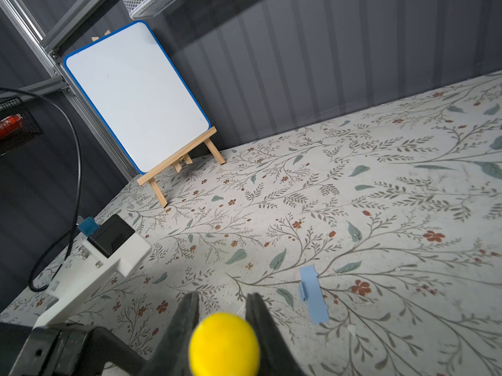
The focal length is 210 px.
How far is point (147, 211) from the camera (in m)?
0.580
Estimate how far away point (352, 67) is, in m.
0.453
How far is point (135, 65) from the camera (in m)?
0.510
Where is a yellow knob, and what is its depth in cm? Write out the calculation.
Location: (224, 345)
Endpoints: (189, 344), (258, 344)
Size in the image = 258 − 189 = 69 px
Actual size ≈ 1.9 cm
Distance = focal length × actual size ÷ size in the image = 210 × 1.9 ÷ 69 = 5.8 cm
